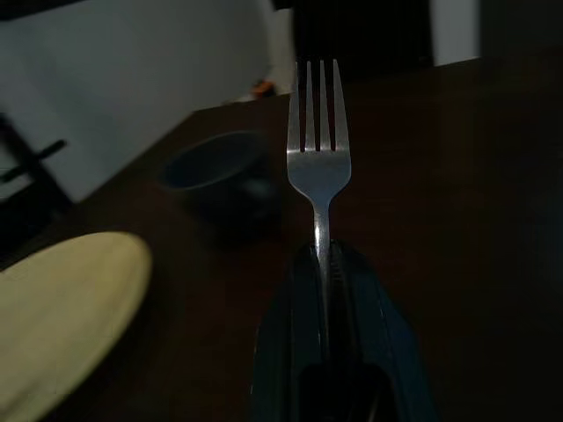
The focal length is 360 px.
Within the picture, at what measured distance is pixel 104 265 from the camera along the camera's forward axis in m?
0.294

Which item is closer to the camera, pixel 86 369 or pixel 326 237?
pixel 326 237

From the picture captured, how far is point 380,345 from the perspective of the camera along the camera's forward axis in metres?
0.068

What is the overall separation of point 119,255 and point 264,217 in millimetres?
125

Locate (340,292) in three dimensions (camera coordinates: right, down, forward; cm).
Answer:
(1.4, 1.9, 8.1)

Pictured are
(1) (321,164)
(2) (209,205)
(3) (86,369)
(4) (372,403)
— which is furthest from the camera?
(2) (209,205)

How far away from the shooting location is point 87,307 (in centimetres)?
26.0

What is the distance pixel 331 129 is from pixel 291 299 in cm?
7.2

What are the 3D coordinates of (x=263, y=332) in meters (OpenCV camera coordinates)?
(-0.004, 0.025, 0.073)

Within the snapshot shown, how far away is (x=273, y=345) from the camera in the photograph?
0.230 ft

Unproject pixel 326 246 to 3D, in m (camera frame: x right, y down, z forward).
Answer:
(0.013, 0.011, 0.102)

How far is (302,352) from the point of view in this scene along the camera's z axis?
0.067 meters

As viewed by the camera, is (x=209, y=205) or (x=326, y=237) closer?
(x=326, y=237)

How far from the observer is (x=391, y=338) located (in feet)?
0.229

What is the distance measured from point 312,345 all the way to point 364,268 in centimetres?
2.6

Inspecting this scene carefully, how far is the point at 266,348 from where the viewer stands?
0.228ft

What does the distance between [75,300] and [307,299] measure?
0.259 meters

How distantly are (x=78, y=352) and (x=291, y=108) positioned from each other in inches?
7.90

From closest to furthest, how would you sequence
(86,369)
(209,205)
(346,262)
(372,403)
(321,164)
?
(372,403) < (346,262) < (321,164) < (86,369) < (209,205)

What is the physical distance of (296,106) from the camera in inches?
5.17

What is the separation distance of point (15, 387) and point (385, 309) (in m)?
0.250

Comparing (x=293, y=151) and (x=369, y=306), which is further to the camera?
(x=293, y=151)

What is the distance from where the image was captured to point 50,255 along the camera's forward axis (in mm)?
334
